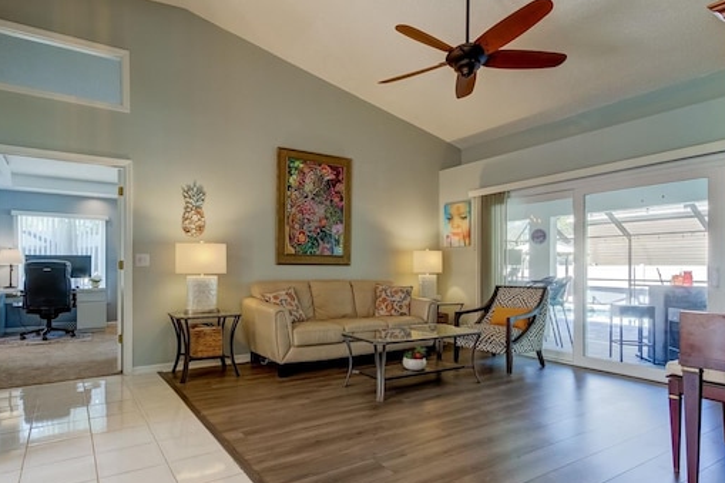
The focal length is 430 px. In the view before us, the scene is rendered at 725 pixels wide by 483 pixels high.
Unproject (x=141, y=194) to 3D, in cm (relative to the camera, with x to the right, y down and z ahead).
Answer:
(-221, -47, 416)

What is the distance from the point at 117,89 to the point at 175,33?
0.85 meters

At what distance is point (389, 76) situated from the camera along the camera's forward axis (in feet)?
16.7

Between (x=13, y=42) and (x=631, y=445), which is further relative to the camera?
(x=13, y=42)

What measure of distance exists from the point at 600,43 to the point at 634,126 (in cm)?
103

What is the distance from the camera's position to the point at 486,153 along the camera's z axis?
6126 mm

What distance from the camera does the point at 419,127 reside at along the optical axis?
622cm

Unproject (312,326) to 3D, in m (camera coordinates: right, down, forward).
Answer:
(-0.51, 0.86, 4.24)

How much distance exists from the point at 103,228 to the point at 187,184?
16.0 ft

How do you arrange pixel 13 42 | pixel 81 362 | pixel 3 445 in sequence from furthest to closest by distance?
pixel 81 362
pixel 13 42
pixel 3 445

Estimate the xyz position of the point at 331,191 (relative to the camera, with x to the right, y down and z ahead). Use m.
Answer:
(-0.41, -0.62, 5.42)

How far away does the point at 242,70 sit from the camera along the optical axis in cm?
482

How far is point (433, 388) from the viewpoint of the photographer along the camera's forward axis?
377 cm

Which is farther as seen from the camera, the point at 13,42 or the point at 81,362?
the point at 81,362

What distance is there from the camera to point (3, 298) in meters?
6.26

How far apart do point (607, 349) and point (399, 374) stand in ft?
7.82

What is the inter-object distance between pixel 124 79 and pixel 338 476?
4.10m

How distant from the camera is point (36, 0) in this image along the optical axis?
3.77 m

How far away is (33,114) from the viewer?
368 cm

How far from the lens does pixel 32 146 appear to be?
365 cm

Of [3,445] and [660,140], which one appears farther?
[660,140]

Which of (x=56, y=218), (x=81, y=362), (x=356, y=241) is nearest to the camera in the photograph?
(x=81, y=362)

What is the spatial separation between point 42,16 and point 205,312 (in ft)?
10.2
